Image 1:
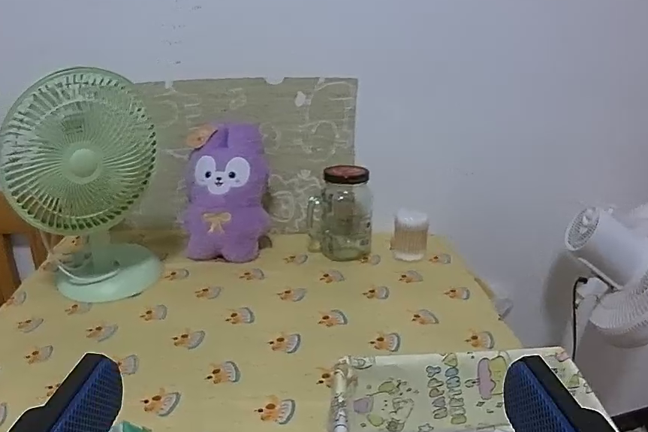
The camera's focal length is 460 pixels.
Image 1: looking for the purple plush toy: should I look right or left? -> left
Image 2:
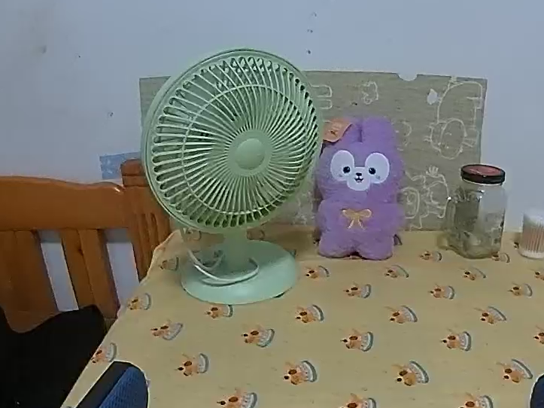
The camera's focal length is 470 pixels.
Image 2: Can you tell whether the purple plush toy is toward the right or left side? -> right
